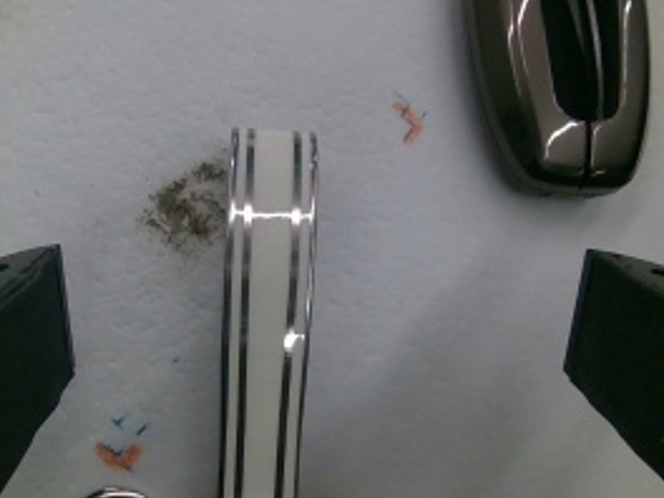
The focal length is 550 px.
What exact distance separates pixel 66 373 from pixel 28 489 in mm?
23

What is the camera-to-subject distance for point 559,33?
0.135 m

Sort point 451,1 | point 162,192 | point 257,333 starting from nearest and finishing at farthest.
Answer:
1. point 257,333
2. point 162,192
3. point 451,1

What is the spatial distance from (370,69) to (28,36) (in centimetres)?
8.5

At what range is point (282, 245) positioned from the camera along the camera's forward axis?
0.102 m

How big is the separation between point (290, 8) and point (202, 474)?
112 millimetres

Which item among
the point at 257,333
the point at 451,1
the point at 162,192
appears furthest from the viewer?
the point at 451,1

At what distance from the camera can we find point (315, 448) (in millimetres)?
112

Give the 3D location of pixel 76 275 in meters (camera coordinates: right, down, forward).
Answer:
(-0.055, 0.006, 0.113)

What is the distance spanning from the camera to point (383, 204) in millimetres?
128

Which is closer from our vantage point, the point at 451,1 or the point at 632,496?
the point at 632,496

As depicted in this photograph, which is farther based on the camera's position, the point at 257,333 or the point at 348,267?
the point at 348,267

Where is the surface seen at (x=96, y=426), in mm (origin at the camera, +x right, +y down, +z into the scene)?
(-48, 36, 106)

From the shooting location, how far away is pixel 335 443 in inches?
4.46

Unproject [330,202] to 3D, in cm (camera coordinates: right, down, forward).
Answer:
(-0.1, -1.1, 12.7)

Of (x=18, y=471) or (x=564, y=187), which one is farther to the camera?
(x=564, y=187)

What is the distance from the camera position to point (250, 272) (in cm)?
10.1

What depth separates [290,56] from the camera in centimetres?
13.4

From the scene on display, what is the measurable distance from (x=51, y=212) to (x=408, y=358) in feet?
0.278

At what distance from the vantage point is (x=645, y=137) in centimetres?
12.9

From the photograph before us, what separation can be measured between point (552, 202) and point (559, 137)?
0.057 feet

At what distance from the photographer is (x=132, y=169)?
0.121m

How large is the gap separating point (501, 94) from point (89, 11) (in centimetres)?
10.1
